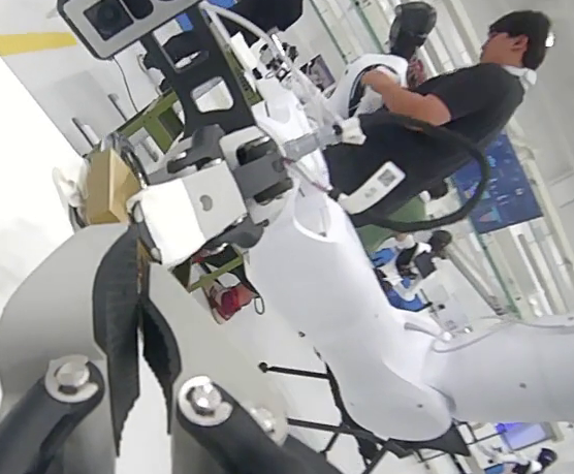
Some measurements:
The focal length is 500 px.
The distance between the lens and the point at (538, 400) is 0.447 meters.
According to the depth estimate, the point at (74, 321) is 0.094 meters from the camera.
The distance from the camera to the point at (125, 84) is 3.230 meters.
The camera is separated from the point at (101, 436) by 0.084 meters.
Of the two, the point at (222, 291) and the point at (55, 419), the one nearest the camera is the point at (55, 419).
